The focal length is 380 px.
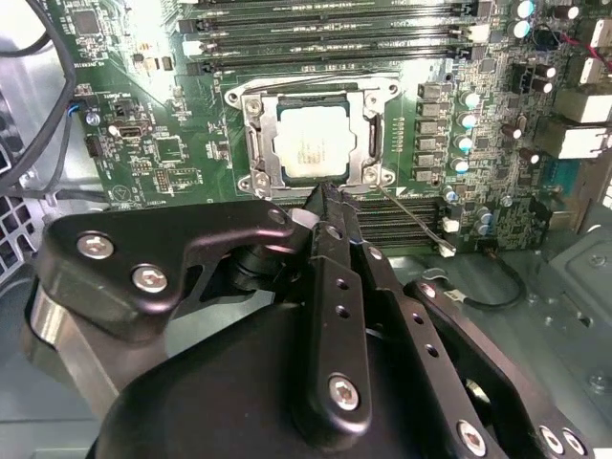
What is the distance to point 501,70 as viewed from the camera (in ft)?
0.705

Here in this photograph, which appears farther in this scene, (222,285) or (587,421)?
(587,421)

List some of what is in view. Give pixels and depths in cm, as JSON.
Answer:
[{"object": "socket", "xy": [251, 180], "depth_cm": 24.9}, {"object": "green board", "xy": [162, 154], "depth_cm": 24.2}, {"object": "cover", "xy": [367, 133], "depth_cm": 22.7}, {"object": "chip", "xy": [309, 143], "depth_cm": 22.9}]

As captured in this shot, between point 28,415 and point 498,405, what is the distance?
207 millimetres

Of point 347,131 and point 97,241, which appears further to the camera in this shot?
point 347,131

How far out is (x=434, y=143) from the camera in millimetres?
230

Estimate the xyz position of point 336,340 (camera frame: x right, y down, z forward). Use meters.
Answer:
(0.006, 0.022, 0.073)

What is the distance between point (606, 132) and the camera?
203 millimetres

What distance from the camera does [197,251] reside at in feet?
0.280

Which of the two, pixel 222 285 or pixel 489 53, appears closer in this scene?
pixel 222 285

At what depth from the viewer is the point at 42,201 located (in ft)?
0.907

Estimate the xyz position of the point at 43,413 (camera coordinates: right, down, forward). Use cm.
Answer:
(-12.6, 9.0, 18.2)

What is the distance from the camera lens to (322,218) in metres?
0.138

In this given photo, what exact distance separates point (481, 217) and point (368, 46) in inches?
5.26

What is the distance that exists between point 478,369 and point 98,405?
8.6cm

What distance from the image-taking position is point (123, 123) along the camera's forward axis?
22.7 cm

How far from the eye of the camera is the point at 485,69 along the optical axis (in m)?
0.214

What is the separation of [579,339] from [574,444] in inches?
5.80
